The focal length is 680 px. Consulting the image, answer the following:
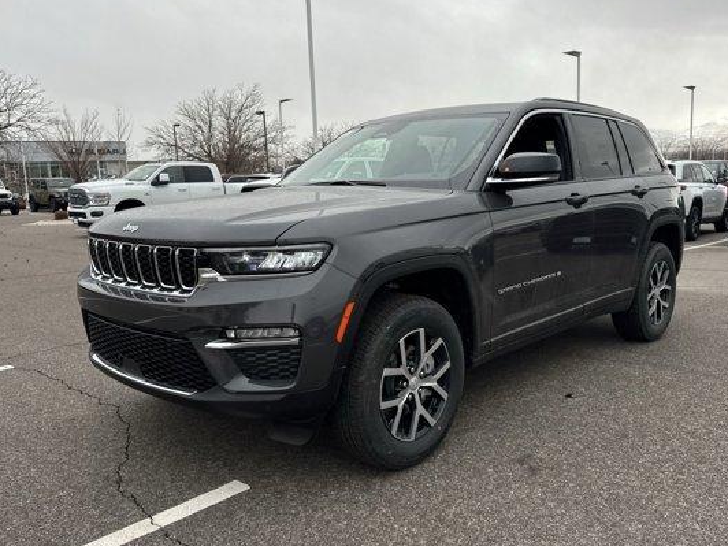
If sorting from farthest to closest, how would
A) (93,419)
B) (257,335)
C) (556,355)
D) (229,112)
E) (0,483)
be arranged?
(229,112)
(556,355)
(93,419)
(0,483)
(257,335)

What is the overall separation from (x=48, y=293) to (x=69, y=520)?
6.35 m

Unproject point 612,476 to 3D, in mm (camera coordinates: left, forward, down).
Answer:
(-1144, 3122, 938)

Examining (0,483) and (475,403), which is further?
(475,403)

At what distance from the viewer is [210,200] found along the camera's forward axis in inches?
146

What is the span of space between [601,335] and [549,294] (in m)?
1.87

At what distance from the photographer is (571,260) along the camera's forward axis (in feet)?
14.0

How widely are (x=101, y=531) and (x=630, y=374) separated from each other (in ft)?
11.4

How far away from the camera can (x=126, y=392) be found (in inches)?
175

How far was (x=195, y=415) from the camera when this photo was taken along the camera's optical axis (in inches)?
157

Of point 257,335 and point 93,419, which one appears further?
point 93,419

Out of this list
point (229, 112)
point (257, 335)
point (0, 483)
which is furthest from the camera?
point (229, 112)

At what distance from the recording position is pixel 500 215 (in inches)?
144

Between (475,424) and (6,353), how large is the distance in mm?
3994

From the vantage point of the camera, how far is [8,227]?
75.1ft

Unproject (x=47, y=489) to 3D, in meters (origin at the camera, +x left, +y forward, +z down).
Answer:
(1.47, 3.14, 1.00)

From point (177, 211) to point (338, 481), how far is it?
4.89 ft

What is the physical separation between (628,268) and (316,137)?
1851 cm

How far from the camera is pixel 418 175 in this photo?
382 centimetres

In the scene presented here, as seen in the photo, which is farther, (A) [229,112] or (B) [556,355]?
(A) [229,112]

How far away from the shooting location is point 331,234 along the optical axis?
2.84 m

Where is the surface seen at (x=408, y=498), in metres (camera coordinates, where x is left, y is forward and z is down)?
(-0.20, 2.97, 0.99)

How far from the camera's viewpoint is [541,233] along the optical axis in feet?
12.9
